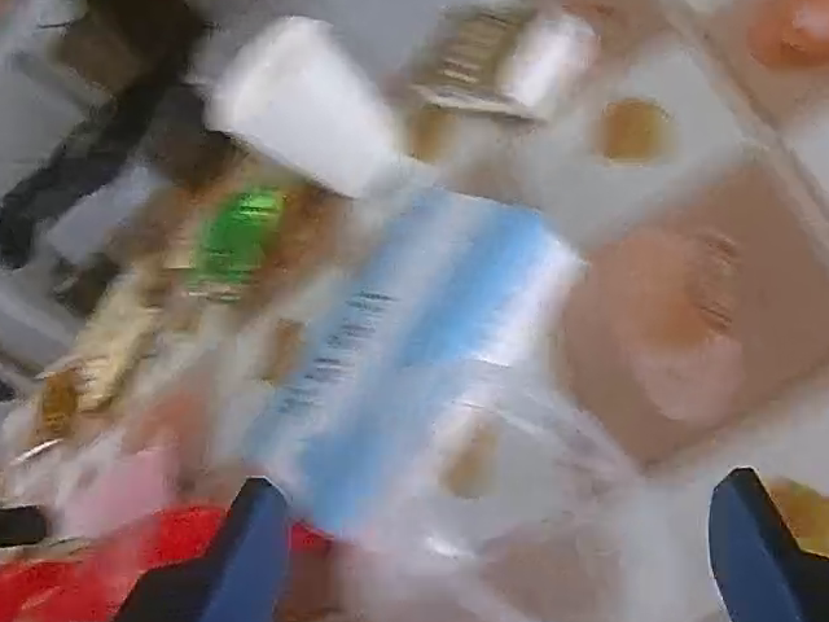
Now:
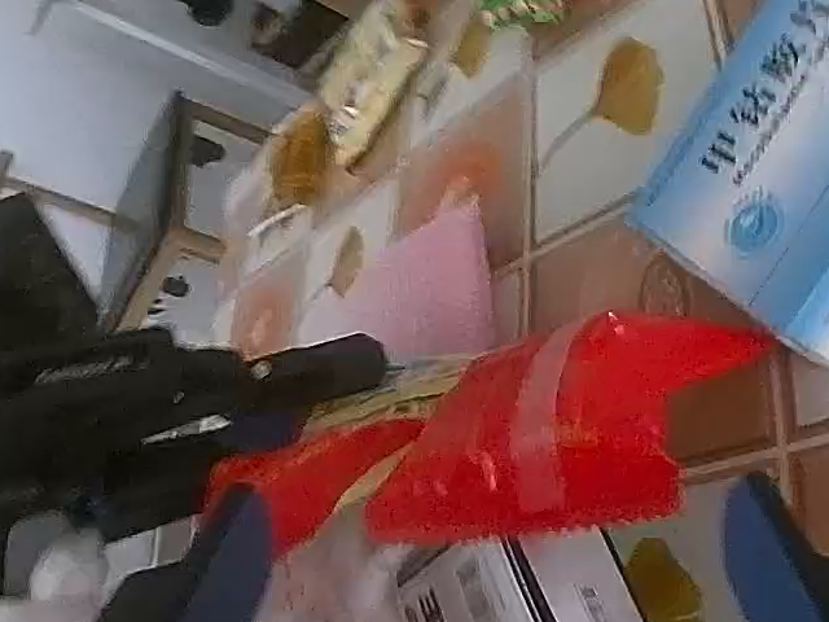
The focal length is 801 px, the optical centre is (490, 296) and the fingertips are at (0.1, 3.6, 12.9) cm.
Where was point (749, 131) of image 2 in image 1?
[321, 387]
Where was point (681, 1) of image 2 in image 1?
[327, 288]
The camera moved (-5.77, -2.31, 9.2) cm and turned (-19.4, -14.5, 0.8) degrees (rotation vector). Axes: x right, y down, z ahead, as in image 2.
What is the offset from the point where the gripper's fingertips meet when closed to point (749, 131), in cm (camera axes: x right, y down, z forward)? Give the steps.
In image 1: (321, 387)
Lens distortion: too large to triangulate
Estimated depth: about 20.3 cm
Right of the camera: about 6.9 cm
Down from the camera: about -4.4 cm
From the fingertips = (right, down, depth) - fingertips = (6.9, -4.4, 20.3) - (0.1, 3.6, 12.9) = (6.8, -8.0, 7.4) cm
Is that point where the fingertips would close? no
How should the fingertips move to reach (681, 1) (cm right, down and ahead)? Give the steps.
In image 1: (327, 288)
Lens distortion: too large to triangulate
Estimated depth: about 29.0 cm
Right of the camera: about 7.4 cm
Down from the camera: about -11.4 cm
From the fingertips = (right, down, depth) - fingertips = (7.4, -11.4, 29.0) - (0.1, 3.6, 12.9) = (7.3, -15.0, 16.1) cm
Is that point where the fingertips would close? no
